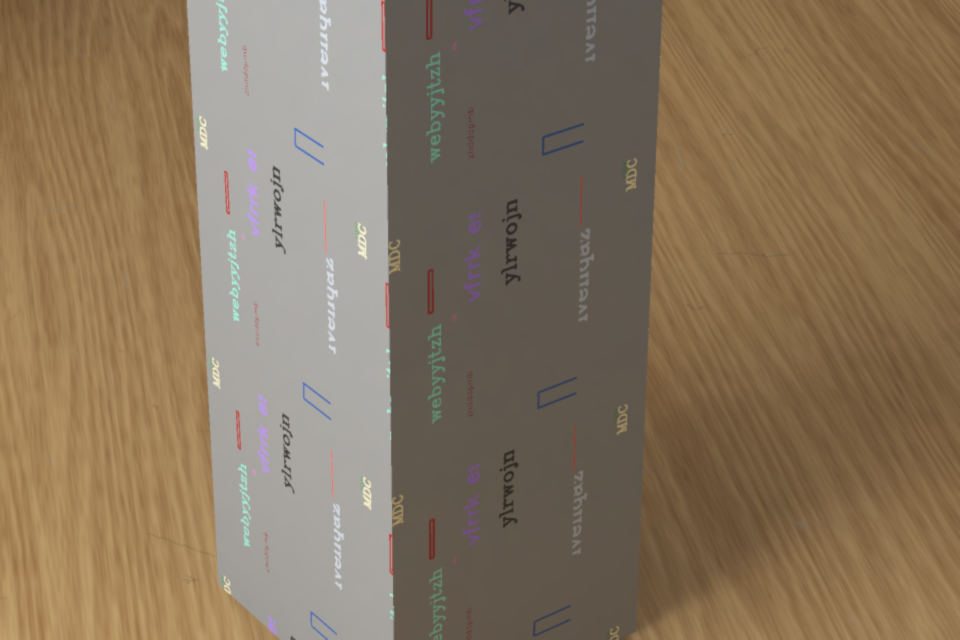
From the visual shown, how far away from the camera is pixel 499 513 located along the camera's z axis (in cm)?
58.5

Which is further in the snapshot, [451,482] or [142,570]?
[142,570]

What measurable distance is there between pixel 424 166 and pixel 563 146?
0.036 metres

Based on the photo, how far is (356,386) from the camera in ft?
1.838

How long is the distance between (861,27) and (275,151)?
423 mm

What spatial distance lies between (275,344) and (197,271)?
203 millimetres

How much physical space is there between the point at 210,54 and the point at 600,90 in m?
0.085

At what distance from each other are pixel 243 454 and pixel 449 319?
8.5 centimetres

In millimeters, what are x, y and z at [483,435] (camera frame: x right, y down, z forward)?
(1, 25, 572)

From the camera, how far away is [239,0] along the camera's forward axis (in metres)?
0.552

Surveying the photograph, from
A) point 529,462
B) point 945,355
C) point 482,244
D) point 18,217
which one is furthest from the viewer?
point 18,217

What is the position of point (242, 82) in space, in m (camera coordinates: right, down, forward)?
(-0.050, -0.050, 0.561)

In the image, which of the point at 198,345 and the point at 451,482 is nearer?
the point at 451,482

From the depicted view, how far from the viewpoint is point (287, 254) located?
568 mm

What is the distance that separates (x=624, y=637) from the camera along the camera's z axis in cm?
63.1

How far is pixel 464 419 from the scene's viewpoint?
56.6 cm

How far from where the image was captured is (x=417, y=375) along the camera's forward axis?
0.552 m

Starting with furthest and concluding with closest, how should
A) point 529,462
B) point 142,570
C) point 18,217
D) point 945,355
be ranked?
point 18,217 > point 945,355 > point 142,570 > point 529,462

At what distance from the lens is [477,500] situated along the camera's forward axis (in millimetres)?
579

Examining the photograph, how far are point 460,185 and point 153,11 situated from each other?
17.00 inches

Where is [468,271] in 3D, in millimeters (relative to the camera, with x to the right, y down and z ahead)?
(-2, -10, 549)

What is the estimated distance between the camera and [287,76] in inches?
21.45
